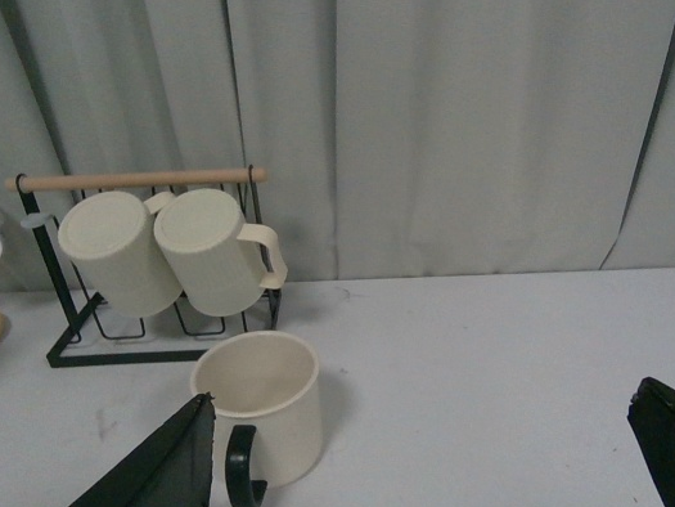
pixel (649, 158) z-depth:
54.1 cm
distance between pixel (358, 425) and pixel (499, 251):
30.1 cm
depth reading for pixel (607, 297):
58.7 cm
viewer distance to pixel (358, 425):
43.5 cm
